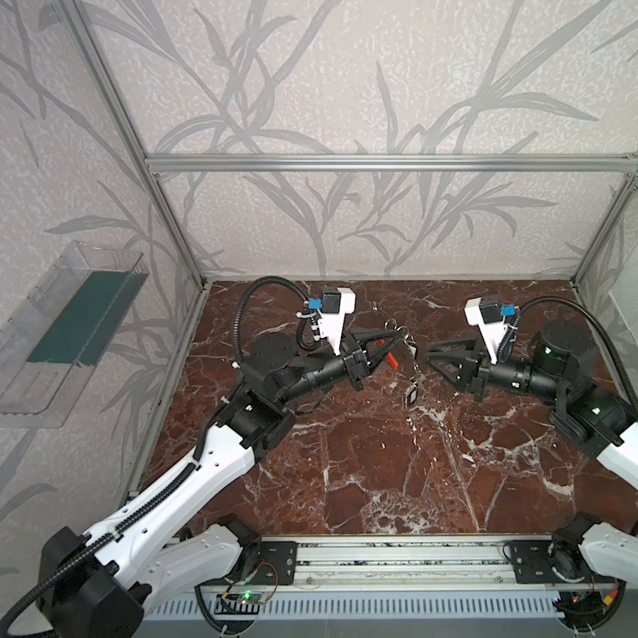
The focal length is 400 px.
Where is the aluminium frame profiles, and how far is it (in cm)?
(157, 165), 95.7 cm
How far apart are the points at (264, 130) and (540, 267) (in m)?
0.907
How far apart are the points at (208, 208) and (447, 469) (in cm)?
90.3
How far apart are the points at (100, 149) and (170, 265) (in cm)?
35.9
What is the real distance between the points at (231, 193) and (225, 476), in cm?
78.9
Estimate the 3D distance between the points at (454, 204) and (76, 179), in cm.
86.5
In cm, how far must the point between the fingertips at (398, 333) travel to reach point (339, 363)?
10.7
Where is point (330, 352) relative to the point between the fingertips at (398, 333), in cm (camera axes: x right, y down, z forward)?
-10.2, 2.5, -4.2
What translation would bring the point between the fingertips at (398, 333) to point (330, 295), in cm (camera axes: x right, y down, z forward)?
-9.9, -5.6, -6.9
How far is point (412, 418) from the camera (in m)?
0.949
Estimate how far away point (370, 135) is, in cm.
94.3
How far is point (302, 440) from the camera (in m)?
0.908
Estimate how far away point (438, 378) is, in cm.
101.6
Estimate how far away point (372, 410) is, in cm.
95.7
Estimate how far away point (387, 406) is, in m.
0.967
